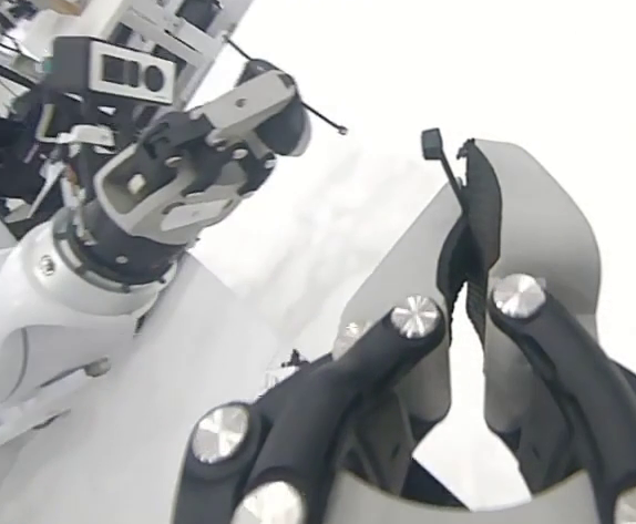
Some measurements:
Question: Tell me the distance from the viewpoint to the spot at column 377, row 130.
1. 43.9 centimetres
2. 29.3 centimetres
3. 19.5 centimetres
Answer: 1.

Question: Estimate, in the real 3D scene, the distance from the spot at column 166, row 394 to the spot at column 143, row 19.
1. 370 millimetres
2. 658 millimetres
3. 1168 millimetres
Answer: 3.

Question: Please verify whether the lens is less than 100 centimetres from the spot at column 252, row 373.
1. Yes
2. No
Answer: 2.

